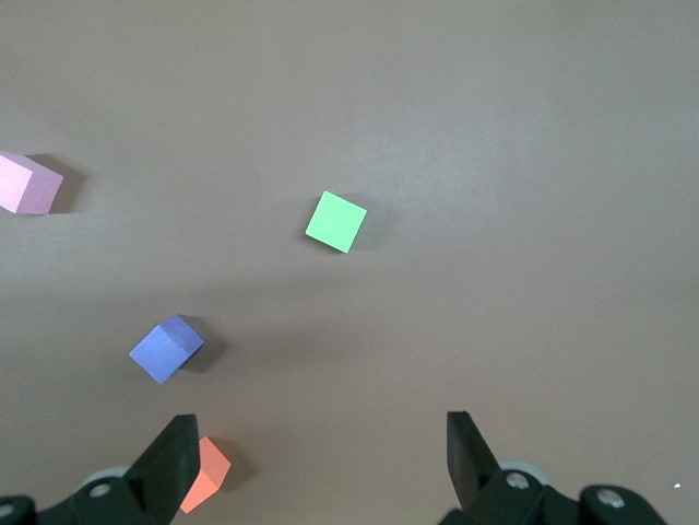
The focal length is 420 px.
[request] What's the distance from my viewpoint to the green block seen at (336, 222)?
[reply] Relative to the camera, the green block seen at (336, 222) sits at a depth of 540 millimeters.
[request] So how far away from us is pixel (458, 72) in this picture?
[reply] Pixel (458, 72) has a depth from the camera of 574 millimeters.
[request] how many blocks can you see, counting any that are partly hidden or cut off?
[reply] there are four blocks.
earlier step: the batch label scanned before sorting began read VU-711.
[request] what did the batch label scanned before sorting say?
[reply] it read VU-711
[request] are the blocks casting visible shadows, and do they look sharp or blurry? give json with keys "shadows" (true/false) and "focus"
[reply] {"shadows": true, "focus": "sharp"}
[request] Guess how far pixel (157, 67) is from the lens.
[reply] The estimated depth of pixel (157, 67) from the camera is 573 millimeters.
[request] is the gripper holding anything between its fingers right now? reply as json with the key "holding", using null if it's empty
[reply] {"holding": null}
